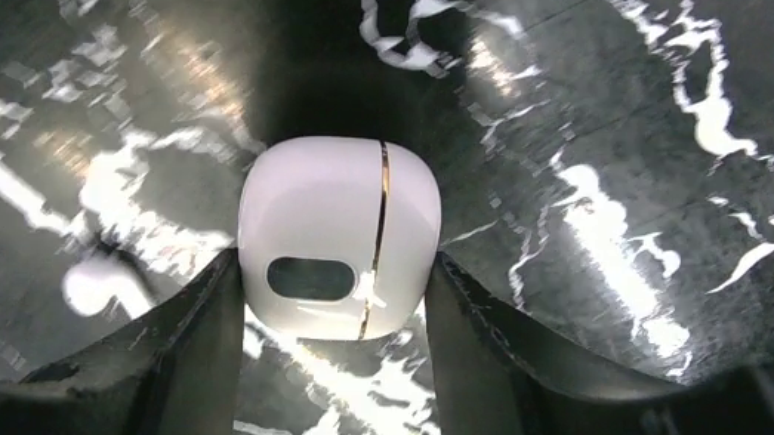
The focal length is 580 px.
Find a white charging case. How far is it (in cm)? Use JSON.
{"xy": [339, 212], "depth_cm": 12.0}
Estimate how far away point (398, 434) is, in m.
0.216
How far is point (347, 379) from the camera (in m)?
0.199
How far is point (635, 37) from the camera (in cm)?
12.9
